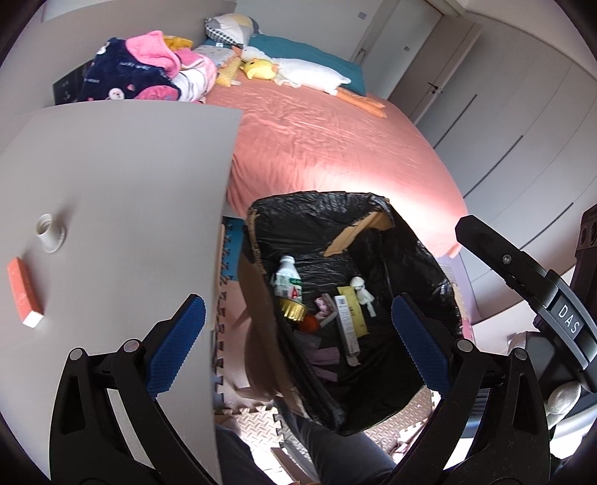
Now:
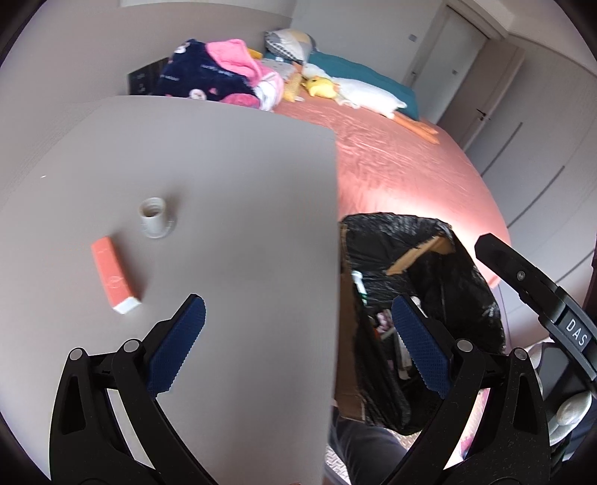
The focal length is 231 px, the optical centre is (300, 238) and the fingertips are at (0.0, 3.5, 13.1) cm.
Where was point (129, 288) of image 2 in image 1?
[31, 303]
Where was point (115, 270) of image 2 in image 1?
[21, 288]
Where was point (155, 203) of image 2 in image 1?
[46, 219]
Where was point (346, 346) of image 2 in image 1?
[271, 340]
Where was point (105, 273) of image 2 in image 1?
[16, 291]
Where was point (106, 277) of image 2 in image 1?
[17, 295]
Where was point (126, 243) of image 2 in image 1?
[32, 261]
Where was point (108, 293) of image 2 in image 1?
[19, 309]
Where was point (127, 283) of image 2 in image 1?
[29, 299]
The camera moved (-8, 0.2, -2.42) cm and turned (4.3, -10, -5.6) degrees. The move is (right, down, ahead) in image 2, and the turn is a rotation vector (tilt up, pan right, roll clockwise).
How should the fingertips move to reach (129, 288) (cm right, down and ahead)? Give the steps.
In image 1: (31, 303)
Lens distortion: too large to triangulate
Depth: about 13.7 cm
Right of the camera: about -13.0 cm
Down from the camera: about 3.8 cm
From the fingertips = (right, down, depth) - fingertips = (-13.0, 3.8, 13.7) - (0.0, 3.5, 13.1) = (-13.0, 0.3, 0.6) cm
Between the fingers? no
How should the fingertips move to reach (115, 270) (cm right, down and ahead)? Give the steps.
In image 1: (21, 288)
Lens distortion: too large to triangulate
Depth: about 13.6 cm
Right of the camera: about -14.5 cm
Down from the camera: about 2.6 cm
From the fingertips = (right, down, depth) - fingertips = (-14.5, 2.6, 13.6) - (0.0, 3.5, 13.1) = (-14.5, -0.9, 0.5) cm
Between the fingers? no
